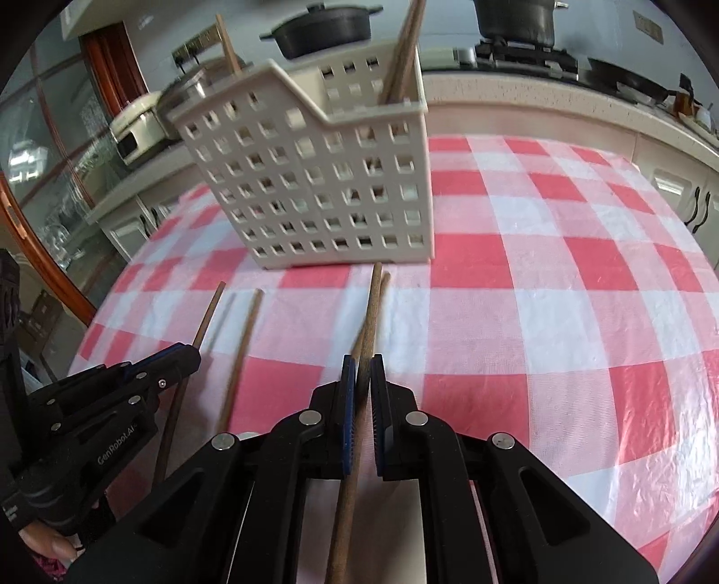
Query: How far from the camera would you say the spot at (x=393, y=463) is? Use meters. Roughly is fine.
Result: 0.06
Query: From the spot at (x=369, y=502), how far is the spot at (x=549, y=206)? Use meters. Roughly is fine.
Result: 0.26
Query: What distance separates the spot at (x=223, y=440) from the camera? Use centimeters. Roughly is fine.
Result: 6
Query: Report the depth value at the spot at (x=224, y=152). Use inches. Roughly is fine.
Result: 5
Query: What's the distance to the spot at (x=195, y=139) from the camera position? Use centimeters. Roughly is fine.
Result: 13
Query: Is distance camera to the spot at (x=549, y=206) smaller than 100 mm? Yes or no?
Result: No
